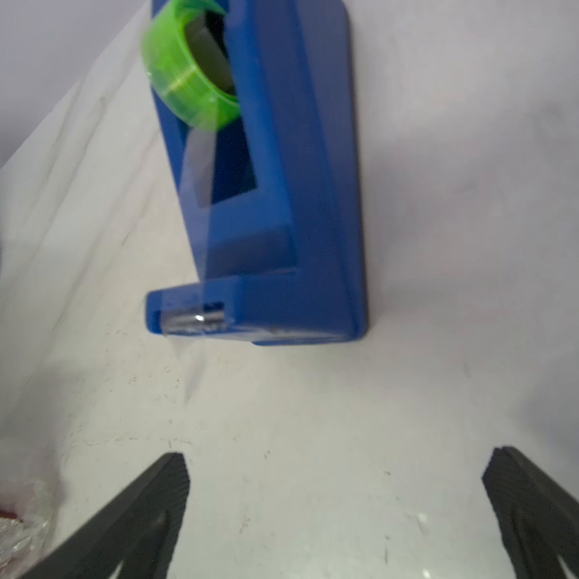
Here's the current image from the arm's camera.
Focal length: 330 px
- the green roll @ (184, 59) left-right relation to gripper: left
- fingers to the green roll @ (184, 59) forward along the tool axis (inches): 2
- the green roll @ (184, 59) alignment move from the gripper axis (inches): left: 2, up: 4
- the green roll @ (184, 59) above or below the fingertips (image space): above
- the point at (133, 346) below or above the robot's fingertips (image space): above
